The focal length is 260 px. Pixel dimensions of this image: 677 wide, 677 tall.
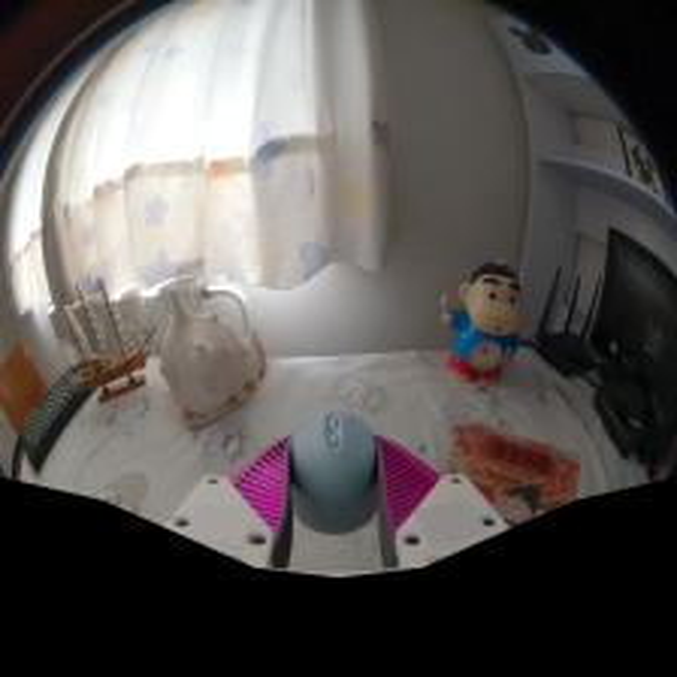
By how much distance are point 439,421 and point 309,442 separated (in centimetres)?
31.5

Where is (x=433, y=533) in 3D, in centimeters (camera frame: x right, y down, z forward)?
(3.0, 6.2, 6.2)

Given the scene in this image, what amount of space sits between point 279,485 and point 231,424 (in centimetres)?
31.0

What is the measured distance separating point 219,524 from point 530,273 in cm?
87.9

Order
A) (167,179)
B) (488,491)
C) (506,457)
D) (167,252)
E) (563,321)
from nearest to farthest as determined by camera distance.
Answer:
(488,491)
(506,457)
(167,179)
(167,252)
(563,321)

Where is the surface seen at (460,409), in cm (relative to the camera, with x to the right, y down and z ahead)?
(20.1, 11.9, 39.2)

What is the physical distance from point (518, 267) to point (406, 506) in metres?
0.82

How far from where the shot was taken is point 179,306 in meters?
0.34

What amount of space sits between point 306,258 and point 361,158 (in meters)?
0.25

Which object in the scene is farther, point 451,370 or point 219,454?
point 451,370

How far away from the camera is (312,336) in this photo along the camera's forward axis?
76.1 centimetres

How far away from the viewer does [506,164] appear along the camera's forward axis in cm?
49.8

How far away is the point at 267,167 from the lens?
0.41 metres

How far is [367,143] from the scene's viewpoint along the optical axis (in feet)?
1.42

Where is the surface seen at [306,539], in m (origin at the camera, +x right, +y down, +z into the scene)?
(-0.035, 0.222, 0.224)

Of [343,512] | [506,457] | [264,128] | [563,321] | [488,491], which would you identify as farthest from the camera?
[563,321]

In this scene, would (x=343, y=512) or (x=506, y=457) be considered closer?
(x=343, y=512)

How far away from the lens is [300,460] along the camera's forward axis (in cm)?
11.6

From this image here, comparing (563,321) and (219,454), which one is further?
(563,321)

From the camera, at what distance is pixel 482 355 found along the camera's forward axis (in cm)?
42.0

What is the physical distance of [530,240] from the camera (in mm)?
577

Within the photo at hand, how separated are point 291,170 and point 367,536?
58.1cm

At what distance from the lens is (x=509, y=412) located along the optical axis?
37.5cm
